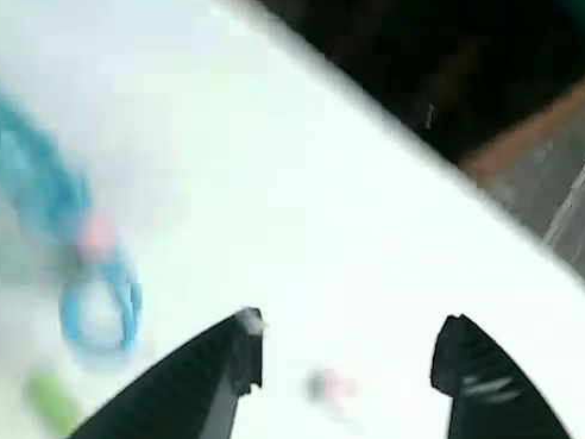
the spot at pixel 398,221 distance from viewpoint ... 15.5 inches
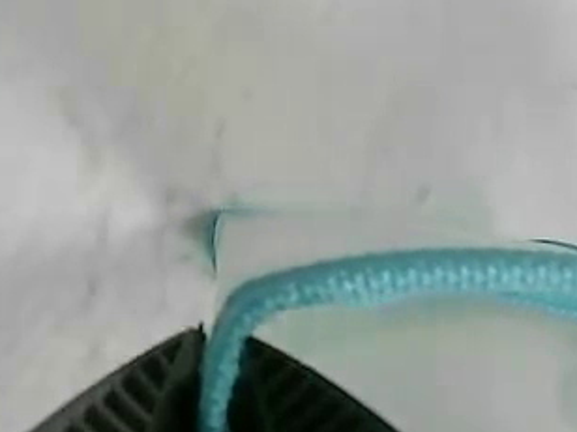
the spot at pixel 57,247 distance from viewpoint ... 11.4 inches
